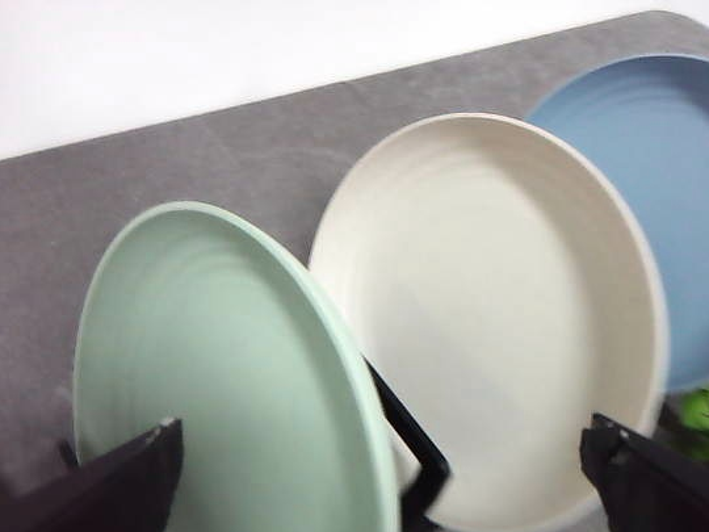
Prompt: In this picture, the green plate at [209, 329] is left of the gripper or right?
Response: The green plate at [209, 329]? left.

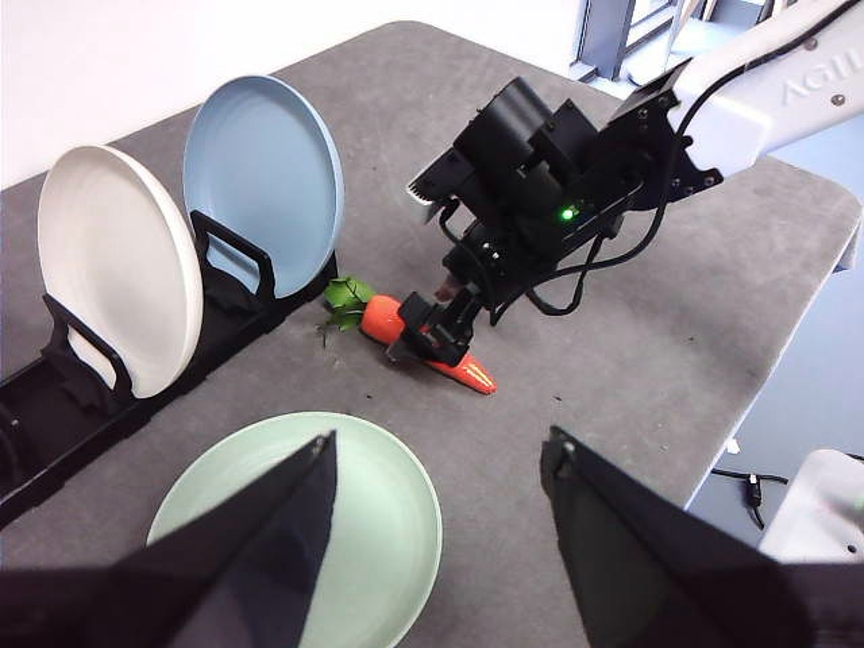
Prompt: In this picture, the carrot at [382, 323] is left of the gripper or right?
Response: The carrot at [382, 323]? left.

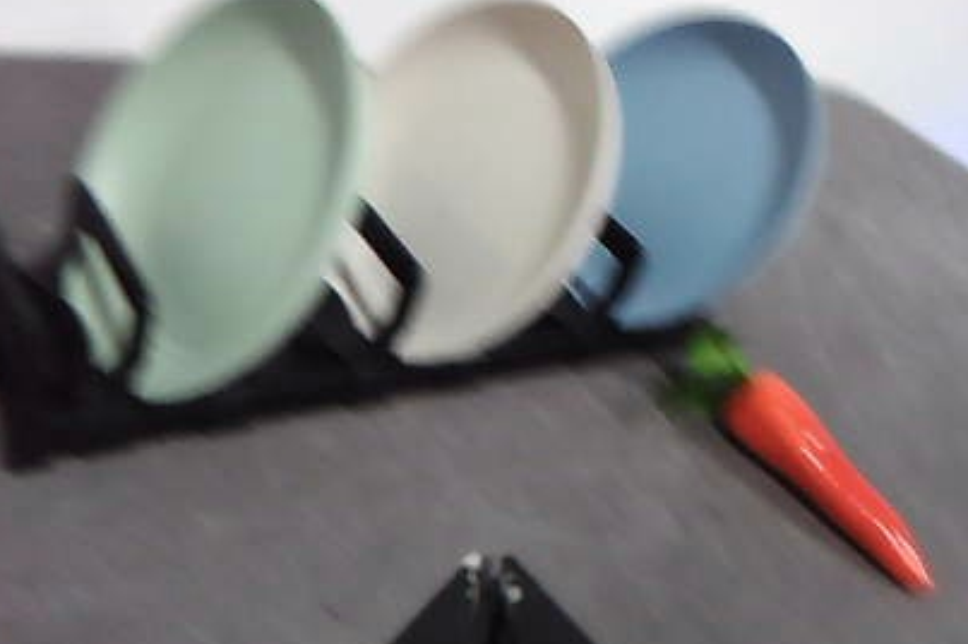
Prompt: In this picture, the plate at [219, 162] is left of the gripper or right?
Response: The plate at [219, 162]? left.

